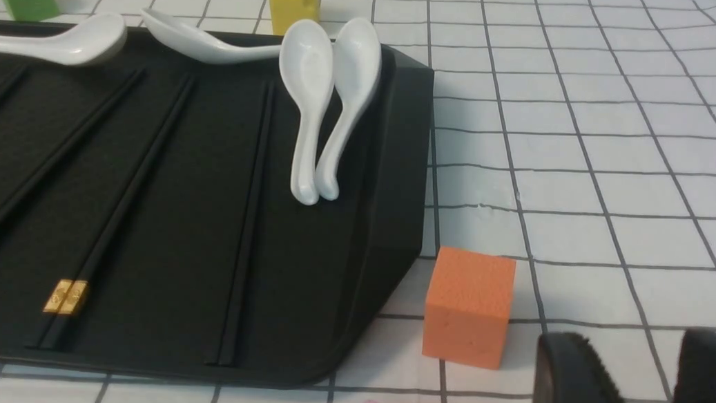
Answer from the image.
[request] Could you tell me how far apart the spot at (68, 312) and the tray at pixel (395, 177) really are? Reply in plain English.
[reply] 18.3 cm or so.
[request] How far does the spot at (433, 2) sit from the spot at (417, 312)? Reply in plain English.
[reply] They're about 42.3 cm apart.
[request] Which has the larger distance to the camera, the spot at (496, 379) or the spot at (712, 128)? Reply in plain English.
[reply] The spot at (712, 128) is the farther one.
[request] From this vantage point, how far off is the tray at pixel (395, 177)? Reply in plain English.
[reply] Its depth is about 35.7 cm.
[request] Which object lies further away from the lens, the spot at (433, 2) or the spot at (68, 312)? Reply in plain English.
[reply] Looks like the spot at (433, 2).
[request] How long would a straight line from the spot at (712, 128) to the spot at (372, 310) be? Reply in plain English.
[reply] Estimated: 30.0 cm.
